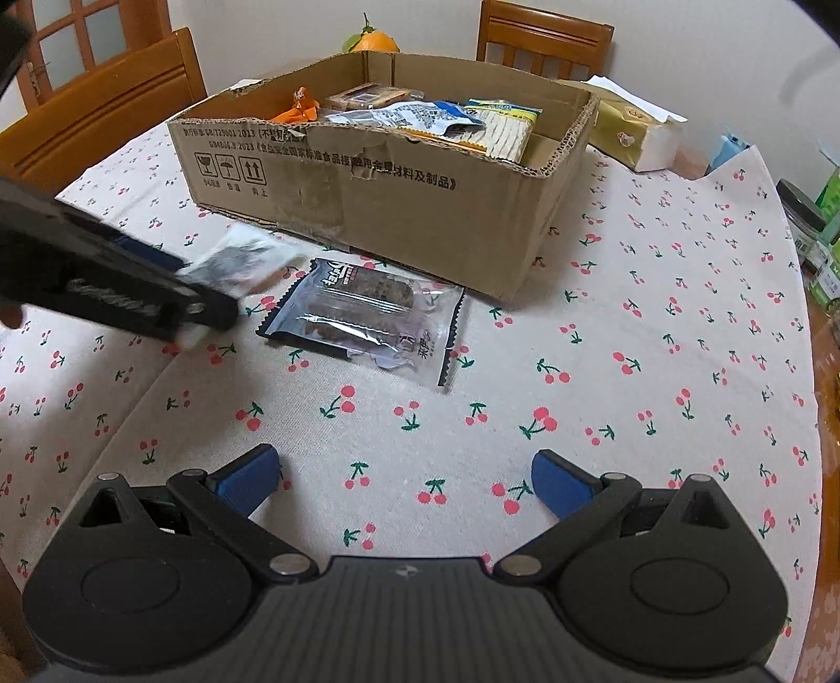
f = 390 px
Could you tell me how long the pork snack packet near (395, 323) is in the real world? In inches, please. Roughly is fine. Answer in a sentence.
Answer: The true length of the pork snack packet near (395, 323), not its pixel size, is 3 inches.
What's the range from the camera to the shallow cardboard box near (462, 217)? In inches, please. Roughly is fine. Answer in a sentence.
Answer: Measured from the camera, the shallow cardboard box near (462, 217) is 6 inches away.
